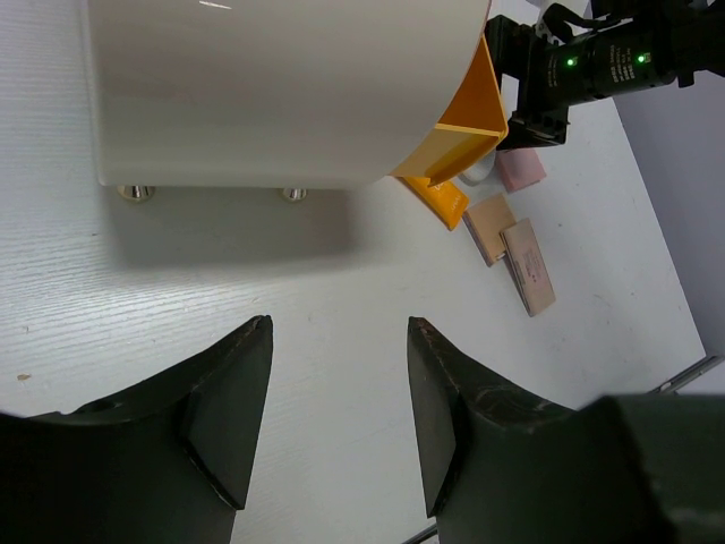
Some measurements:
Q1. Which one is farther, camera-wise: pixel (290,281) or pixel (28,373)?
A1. When pixel (290,281) and pixel (28,373) are compared by camera distance, the farther is pixel (290,281).

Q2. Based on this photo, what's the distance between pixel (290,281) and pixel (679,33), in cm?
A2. The distance of pixel (290,281) from pixel (679,33) is about 34.7 cm.

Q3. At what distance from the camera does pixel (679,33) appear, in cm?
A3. From where the picture was taken, pixel (679,33) is about 32.2 cm away.

